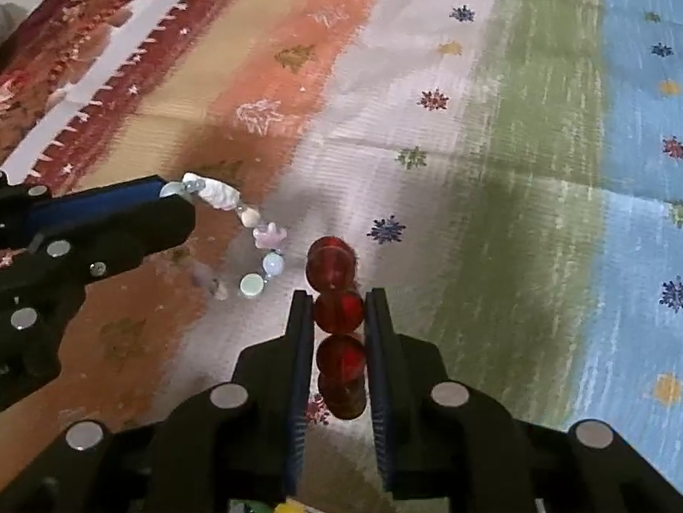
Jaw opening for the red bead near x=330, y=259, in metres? 0.013 m
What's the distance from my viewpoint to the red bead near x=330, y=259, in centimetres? 12.5 cm
